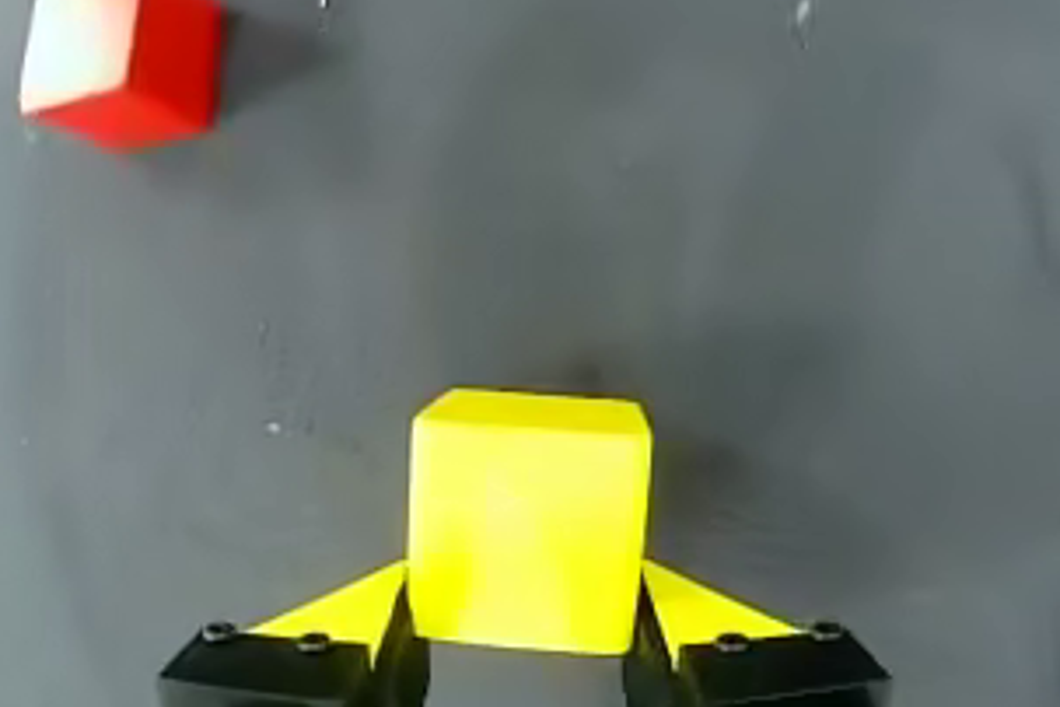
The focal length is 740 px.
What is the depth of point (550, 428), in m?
0.095
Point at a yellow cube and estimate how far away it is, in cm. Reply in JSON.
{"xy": [533, 484], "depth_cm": 9.2}
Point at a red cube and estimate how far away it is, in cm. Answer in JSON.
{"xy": [127, 40], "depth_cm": 11.1}
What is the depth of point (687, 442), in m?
0.125
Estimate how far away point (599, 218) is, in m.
0.130
